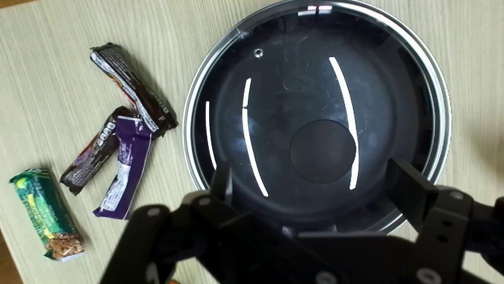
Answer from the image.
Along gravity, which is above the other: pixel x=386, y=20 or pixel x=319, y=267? Pixel x=319, y=267
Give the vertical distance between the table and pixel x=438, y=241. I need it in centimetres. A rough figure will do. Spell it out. Twenty-nine centimetres
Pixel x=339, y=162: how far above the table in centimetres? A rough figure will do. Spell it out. Thirteen centimetres
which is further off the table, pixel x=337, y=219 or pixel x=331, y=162 Pixel x=331, y=162
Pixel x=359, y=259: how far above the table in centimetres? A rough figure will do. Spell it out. Twenty-nine centimetres
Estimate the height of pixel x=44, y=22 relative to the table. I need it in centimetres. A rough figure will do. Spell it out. Zero centimetres
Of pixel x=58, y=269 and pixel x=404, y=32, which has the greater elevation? Pixel x=404, y=32
